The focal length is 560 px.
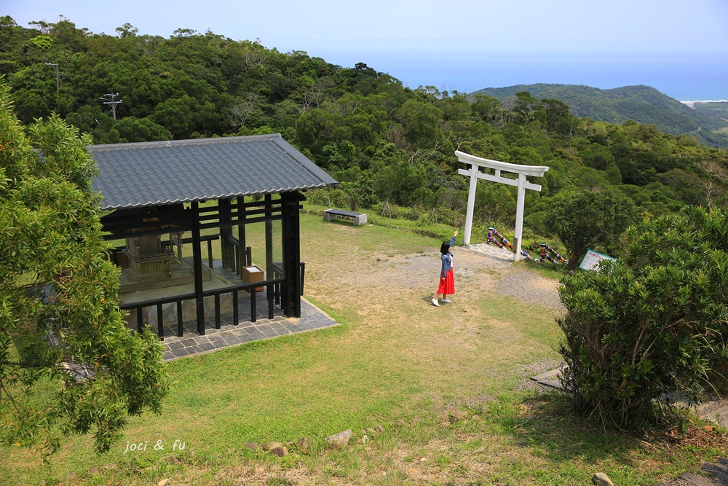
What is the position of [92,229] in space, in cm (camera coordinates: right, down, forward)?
(-190, -10, 393)

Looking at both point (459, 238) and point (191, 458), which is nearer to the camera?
point (191, 458)

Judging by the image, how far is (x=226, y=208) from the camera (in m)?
8.76

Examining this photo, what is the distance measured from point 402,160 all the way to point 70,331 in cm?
1893

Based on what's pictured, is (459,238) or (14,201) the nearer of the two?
(14,201)

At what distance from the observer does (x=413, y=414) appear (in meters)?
6.62

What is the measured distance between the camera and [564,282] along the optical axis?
6.09 metres

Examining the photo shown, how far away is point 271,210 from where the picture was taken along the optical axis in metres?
9.08

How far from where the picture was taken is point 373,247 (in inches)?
556

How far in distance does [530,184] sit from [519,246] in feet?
4.85

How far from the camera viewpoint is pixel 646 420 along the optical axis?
5.68m

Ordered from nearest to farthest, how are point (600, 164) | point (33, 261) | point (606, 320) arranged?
point (33, 261) → point (606, 320) → point (600, 164)

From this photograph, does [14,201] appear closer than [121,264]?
Yes

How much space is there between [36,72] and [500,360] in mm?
43636

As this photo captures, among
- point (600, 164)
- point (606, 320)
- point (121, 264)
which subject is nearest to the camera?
point (606, 320)

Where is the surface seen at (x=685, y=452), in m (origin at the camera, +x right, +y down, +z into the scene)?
(3.02, 1.97, 5.27)

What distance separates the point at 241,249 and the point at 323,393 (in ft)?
11.7

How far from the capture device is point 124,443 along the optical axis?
5773 millimetres

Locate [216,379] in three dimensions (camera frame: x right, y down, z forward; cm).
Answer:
(-195, 180, 741)

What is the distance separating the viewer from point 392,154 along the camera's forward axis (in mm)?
34250

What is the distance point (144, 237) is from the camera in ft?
28.2

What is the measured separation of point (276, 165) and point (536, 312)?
5.37m

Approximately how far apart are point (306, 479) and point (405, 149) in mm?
33286
